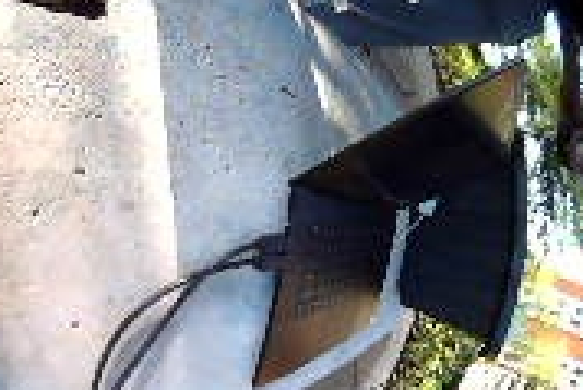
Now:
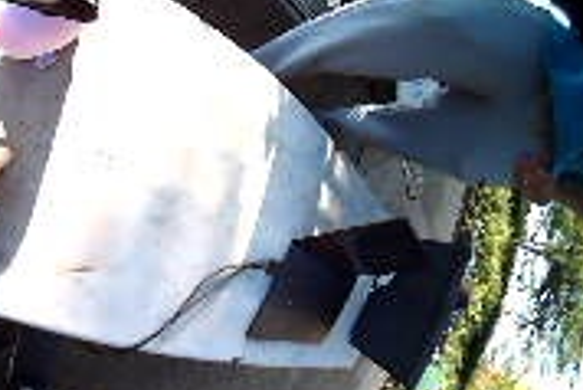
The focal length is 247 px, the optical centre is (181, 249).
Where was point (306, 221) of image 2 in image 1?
[306, 143]
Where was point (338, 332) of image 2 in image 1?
[388, 296]
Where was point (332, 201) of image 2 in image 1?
[337, 99]
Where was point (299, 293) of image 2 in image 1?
[330, 274]
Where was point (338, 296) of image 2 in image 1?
[382, 250]
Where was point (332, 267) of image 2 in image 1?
[367, 208]
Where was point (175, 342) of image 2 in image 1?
out of view
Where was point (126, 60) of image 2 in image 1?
out of view
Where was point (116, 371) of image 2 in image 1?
out of view
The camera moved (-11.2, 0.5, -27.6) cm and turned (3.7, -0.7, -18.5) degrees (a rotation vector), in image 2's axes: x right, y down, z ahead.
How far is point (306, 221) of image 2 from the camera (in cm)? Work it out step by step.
Same point in image 1: (306, 143)
Lens distortion: too large to triangulate
Depth by eye ≈ 51.6 cm
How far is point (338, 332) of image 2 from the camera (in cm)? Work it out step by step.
Same point in image 1: (388, 296)
Lens distortion: too large to triangulate
Depth by eye ≈ 72.4 cm
